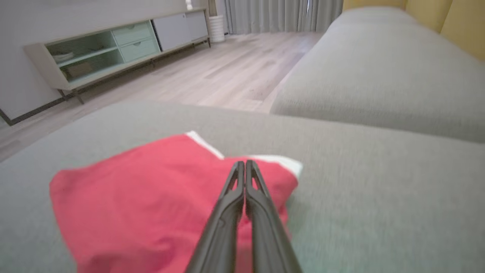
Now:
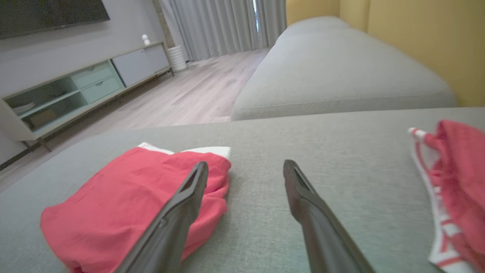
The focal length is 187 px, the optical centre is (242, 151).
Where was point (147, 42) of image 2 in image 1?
[189, 7]
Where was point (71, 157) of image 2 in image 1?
[102, 123]
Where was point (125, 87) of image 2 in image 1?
[162, 51]
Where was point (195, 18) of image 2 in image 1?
out of view
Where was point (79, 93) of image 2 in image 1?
[116, 50]
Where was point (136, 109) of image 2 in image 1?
[169, 75]
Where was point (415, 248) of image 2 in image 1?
out of view
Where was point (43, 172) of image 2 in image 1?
[72, 133]
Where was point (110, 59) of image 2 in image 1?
[150, 19]
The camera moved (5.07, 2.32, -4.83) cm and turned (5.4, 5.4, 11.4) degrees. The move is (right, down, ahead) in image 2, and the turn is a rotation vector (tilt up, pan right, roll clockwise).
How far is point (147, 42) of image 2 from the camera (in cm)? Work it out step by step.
In image 1: (189, 7)
Lens distortion: small
Corrected for the turn = (189, 7) rotated by (-5.4, -5.4, -11.4) degrees = (148, 43)
Shift in x = 148 - 147 = 1 px, too small to triangulate
Depth by eye: about 259.6 cm
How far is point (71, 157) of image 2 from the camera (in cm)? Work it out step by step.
In image 1: (102, 123)
Lens distortion: too large to triangulate
Depth by eye: about 40.2 cm
